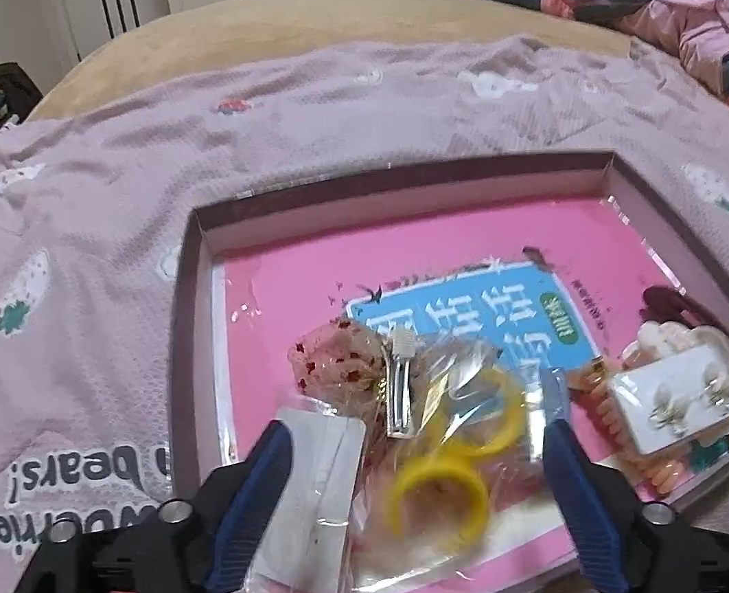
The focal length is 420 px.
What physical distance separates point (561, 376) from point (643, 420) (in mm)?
43

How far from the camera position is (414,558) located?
0.14m

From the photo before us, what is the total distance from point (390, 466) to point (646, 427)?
4.32 inches

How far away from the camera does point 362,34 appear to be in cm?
61.0

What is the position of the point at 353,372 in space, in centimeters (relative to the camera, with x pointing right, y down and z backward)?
(-0.5, 3.0, -17.0)

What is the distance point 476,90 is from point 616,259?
0.24 metres

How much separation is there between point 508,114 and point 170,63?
607mm

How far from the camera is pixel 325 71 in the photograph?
427 mm

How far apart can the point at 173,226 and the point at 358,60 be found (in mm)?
307

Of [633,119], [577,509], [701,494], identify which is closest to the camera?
[577,509]

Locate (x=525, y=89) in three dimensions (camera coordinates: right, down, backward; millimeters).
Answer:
(166, -227, -394)

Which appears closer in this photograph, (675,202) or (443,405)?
(443,405)

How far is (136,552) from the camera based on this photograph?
6.4 centimetres

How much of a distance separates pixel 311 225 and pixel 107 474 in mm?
184

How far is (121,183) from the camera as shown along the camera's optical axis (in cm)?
31.6

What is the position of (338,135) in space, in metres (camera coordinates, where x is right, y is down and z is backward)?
(-0.023, -0.132, -0.330)

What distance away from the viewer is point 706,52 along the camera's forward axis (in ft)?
1.64

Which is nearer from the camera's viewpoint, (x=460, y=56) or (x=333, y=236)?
(x=333, y=236)

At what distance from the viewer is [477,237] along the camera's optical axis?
258 millimetres

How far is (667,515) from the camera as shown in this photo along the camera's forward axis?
0.06 metres

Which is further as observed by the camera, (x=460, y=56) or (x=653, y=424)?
(x=460, y=56)

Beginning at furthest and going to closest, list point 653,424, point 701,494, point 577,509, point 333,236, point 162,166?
1. point 162,166
2. point 333,236
3. point 653,424
4. point 701,494
5. point 577,509

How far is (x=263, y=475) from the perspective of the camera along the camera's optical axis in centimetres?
9.2
